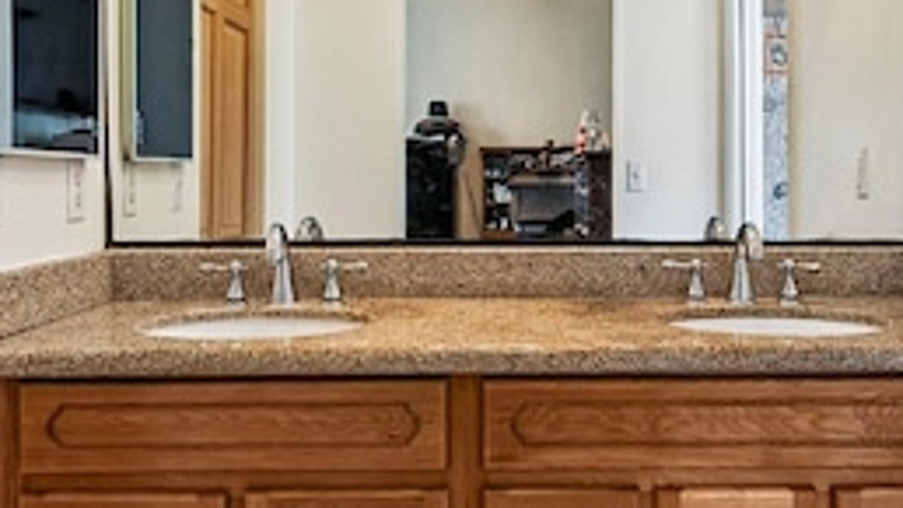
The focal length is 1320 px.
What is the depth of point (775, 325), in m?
2.43
